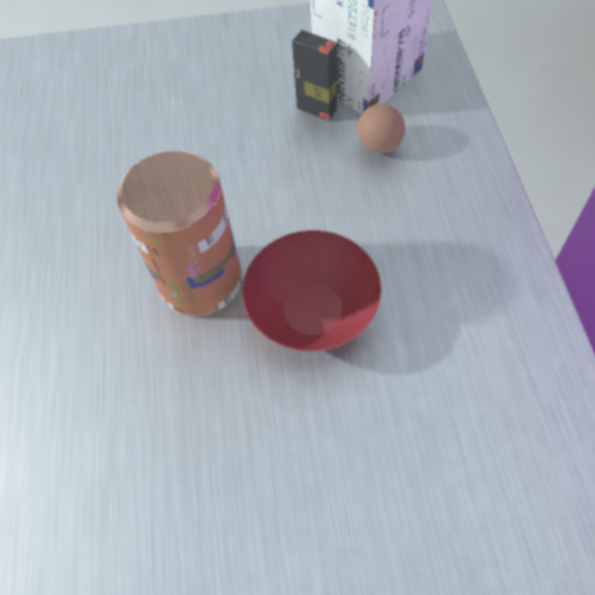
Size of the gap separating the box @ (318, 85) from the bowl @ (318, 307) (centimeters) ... 14.9
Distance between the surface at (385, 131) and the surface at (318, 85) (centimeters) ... 7.7
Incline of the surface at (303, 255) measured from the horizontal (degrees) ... 49
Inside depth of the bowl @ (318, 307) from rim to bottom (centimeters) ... 3.4
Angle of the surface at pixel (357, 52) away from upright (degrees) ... 0
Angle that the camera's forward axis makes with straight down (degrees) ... 29
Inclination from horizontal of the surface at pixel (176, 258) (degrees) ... 90
